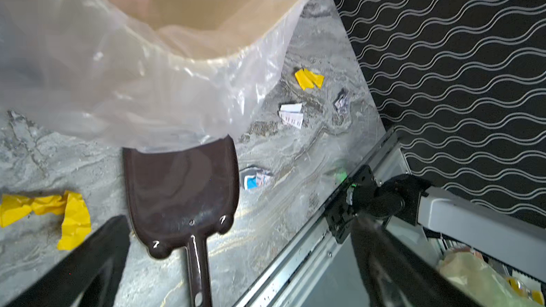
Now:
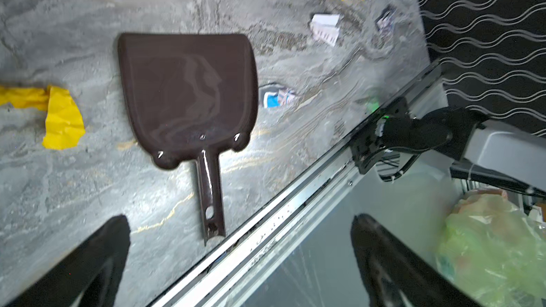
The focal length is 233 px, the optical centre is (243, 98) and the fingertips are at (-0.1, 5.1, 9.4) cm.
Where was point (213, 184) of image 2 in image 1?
[202, 269]
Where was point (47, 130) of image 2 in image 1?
[62, 233]
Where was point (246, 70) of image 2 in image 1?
[227, 158]
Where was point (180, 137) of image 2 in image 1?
[172, 226]
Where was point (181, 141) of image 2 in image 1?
[173, 229]
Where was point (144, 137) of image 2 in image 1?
[141, 229]
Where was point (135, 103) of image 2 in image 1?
[135, 198]
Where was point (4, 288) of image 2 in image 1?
out of view
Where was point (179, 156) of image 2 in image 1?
[171, 244]
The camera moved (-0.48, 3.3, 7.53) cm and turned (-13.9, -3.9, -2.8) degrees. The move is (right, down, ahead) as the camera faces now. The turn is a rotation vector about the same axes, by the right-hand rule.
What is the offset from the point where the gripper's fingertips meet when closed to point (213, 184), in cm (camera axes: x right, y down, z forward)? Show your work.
Same point in image 1: (202, 269)
Lens distortion: small
With the camera's turn undone = (202, 269) rotated by (13.9, 3.9, 2.8) degrees = (216, 191)
Disparity in y = 191 - 184 = 7 px, too small to triangulate
Estimated depth ≈ 29.7 cm
Right of the camera ≈ -3.7 cm
Down from the camera ≈ 10.2 cm
From the fingertips = (right, down, depth) - fingertips = (-3.7, 10.2, 29.7) - (-0.1, 5.1, 9.4) = (-3.6, 5.1, 20.3) cm
Would the fingertips close on that exact spot? no
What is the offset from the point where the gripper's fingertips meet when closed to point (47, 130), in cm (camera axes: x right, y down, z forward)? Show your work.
Same point in image 1: (62, 233)
Lens distortion: small
With the camera's turn undone = (62, 233) rotated by (13.9, 3.9, 2.8) degrees = (97, 154)
Disparity in x = 97 - 47 = 50 px
Pixels from centre = 97 - 243 = -146 px
Depth = (focal length * move right - pixels from centre * move ahead) / disparity = (233 * (-0.48) - (-146) * 7.53) / 50 = (-111.84 - (-1099.38)) / 50 = 987.54 / 50 = 19.8 cm
Right of the camera = (x - centre x) * depth / focal length = (47 - 243) * 19.8 / 233 = -16.7 cm
Down from the camera = (y - centre y) * depth / focal length = (130 - 98) * 19.8 / 233 = 2.7 cm
From the fingertips = (right, down, depth) - fingertips = (-16.7, 2.7, 19.8) - (-0.1, 5.1, 9.4) = (-16.6, -2.4, 10.4) cm
Would the fingertips close on that exact spot? no
